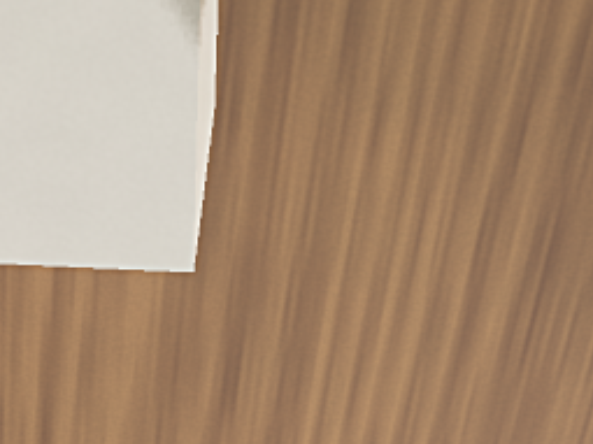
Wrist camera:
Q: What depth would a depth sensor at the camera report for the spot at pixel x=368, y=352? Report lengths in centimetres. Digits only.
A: 18.1
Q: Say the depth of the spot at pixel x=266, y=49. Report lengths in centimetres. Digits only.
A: 15.6
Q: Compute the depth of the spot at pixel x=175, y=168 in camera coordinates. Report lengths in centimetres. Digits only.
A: 10.6
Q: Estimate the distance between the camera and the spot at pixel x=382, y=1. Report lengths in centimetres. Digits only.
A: 15.3
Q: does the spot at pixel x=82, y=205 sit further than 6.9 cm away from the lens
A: Yes
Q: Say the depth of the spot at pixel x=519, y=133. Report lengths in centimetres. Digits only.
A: 16.3
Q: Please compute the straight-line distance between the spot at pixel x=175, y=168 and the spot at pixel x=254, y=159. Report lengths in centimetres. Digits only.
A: 5.8
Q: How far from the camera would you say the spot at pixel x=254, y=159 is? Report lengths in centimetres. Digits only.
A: 16.4
